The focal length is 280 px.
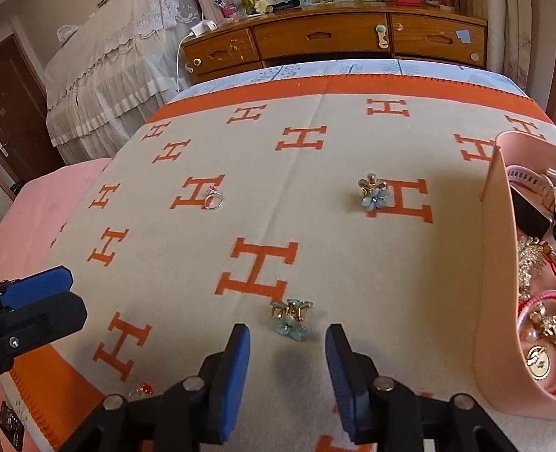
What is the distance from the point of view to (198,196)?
0.795 feet

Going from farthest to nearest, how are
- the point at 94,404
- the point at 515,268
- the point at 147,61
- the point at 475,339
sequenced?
the point at 147,61 > the point at 94,404 > the point at 475,339 > the point at 515,268

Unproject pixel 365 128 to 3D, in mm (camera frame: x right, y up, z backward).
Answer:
(84, 97, -249)

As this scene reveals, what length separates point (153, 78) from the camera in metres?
1.036

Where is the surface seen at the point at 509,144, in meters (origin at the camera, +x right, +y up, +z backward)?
(0.161, 0.065, -0.136)

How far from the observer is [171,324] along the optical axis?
16.2 centimetres

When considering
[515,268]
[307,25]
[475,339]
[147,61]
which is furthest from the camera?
[147,61]

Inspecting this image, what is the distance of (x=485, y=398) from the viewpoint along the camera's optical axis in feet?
0.278

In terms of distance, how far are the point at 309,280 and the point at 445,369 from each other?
0.092 metres

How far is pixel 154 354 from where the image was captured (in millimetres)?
150

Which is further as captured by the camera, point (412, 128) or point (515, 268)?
point (412, 128)

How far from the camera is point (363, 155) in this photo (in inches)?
8.71

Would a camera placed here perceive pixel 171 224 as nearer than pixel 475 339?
No

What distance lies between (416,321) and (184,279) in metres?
0.152

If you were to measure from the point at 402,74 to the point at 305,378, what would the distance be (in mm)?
414

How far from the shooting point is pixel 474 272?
13.0 centimetres

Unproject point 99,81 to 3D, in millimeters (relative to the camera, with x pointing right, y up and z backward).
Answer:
(-979, 834, -1129)

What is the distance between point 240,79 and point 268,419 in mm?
525

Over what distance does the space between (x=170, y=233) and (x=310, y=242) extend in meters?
0.121

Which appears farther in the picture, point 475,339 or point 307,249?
point 307,249

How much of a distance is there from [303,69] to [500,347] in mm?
475

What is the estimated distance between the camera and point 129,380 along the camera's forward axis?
141mm

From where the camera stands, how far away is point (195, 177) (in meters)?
0.266
